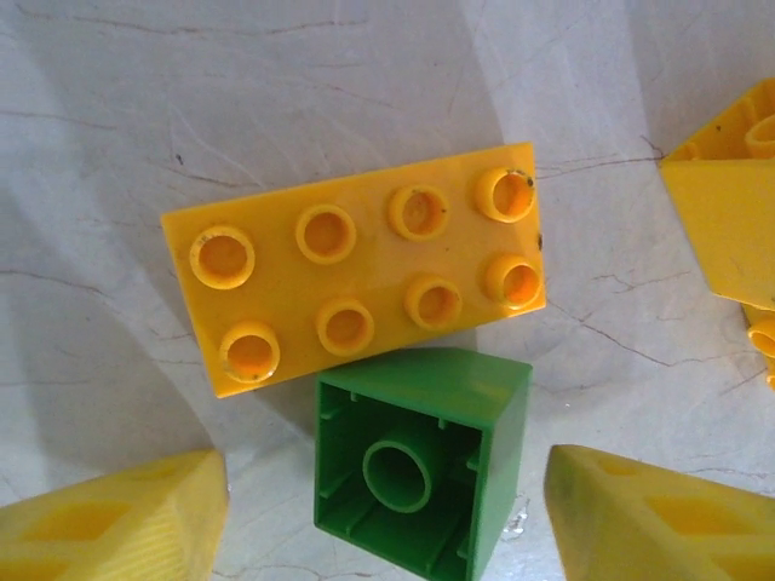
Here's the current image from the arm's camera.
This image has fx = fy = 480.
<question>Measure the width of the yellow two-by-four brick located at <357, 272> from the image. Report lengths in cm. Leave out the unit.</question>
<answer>3.0</answer>
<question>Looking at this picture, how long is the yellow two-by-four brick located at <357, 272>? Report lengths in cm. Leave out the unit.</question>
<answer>6.2</answer>
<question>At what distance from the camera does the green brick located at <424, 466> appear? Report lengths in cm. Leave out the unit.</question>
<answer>7.7</answer>
